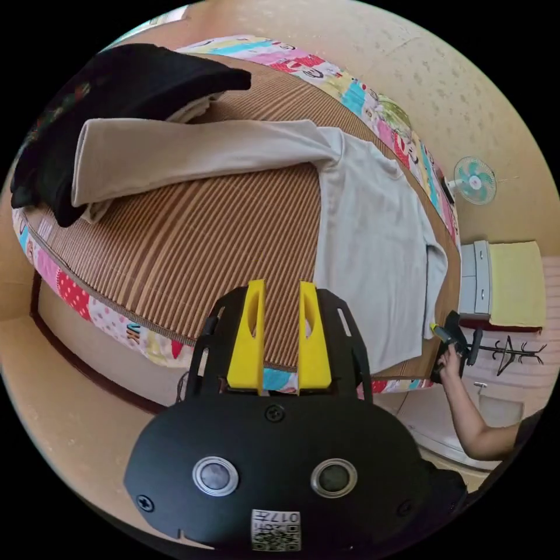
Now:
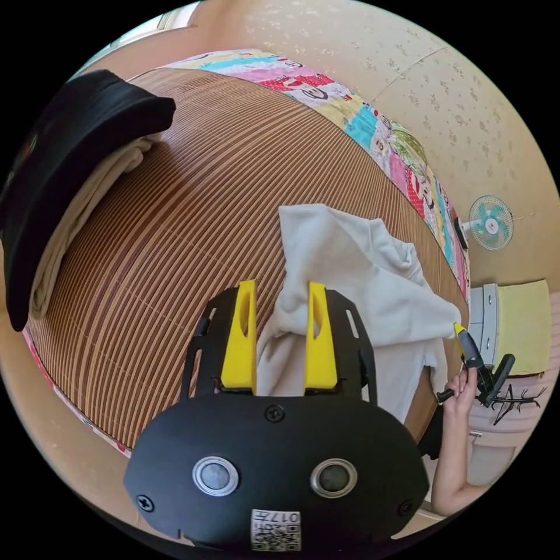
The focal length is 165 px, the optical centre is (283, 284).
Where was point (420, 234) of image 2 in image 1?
[408, 181]
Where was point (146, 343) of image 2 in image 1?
[237, 218]
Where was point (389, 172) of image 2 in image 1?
[378, 133]
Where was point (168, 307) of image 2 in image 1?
[255, 194]
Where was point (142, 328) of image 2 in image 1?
[234, 208]
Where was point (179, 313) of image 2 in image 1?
[264, 198]
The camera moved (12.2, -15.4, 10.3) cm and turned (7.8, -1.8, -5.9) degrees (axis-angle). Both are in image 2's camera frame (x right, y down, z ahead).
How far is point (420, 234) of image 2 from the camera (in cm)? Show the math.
Match in image 1: (408, 181)
Lens distortion: too large to triangulate
Depth ≈ 47.1 cm
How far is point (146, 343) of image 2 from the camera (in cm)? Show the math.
Match in image 1: (237, 218)
Lens distortion: too large to triangulate
Depth ≈ 16.1 cm
